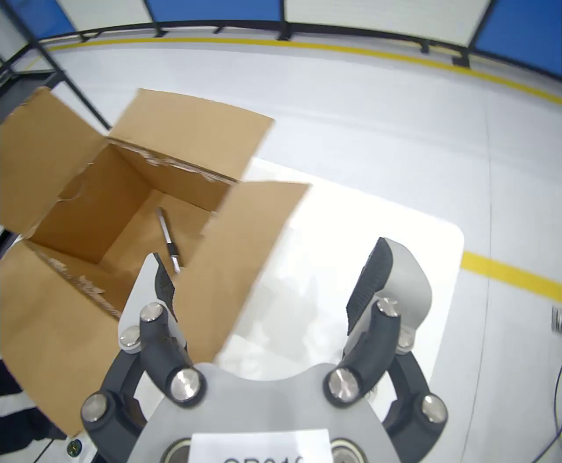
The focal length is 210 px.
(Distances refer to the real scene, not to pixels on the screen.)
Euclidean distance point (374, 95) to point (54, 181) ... 1.80 m
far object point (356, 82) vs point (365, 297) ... point (356, 82)
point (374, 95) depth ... 1.46 m
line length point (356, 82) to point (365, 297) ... 1.96 m
